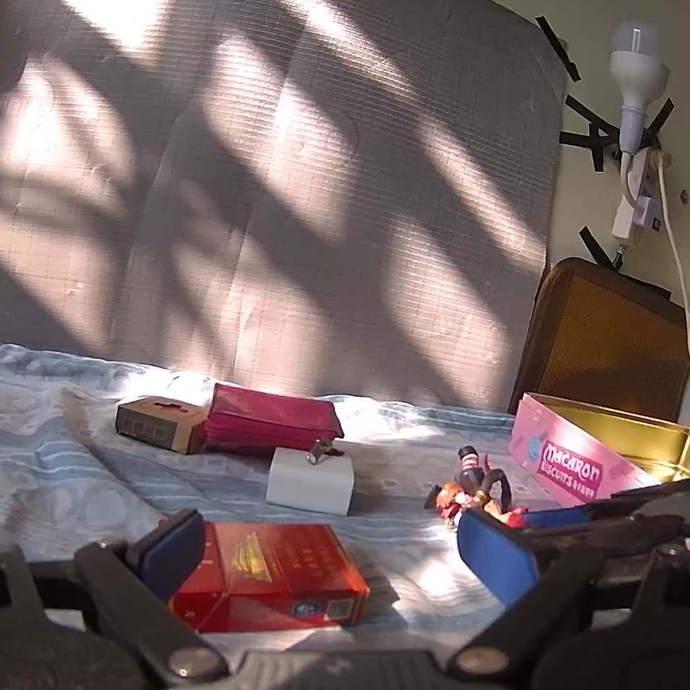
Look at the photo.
### Zoomed in at the bottom of this image and scrolling up, which of the dark red pouch or the red cigarette pack comes into view first?
The red cigarette pack

### Should the photographer's focus distance for the dark red pouch be set farther or nearer compared with that for the red cigarette pack?
Farther

### Scanning the photo from top to bottom, which of the dark red pouch or the red cigarette pack would you reach last?
The red cigarette pack

### Is a small rightward camera yaw a good way to centre the small brown box at (168, 422)?
No

